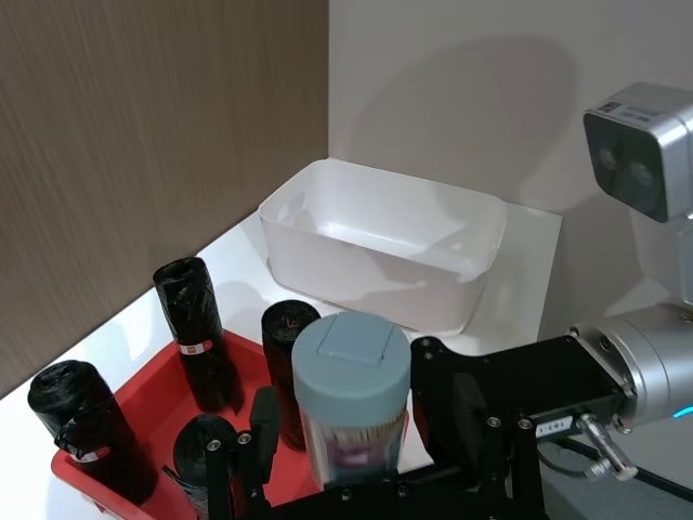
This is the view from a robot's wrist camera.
(1) What's nearer the camera in this picture, the black bottles at 196,326 or point 470,96?
Solution: the black bottles at 196,326
(2) Okay, how far behind point 159,414 does point 433,148 sit? A rough figure will do.
Solution: 417 millimetres
(3) what is distance of point 518,468 to the camera
A rough figure will do.
Solution: 144 millimetres
(4) point 641,205 further from lens than point 158,271
(yes/no)
Solution: no
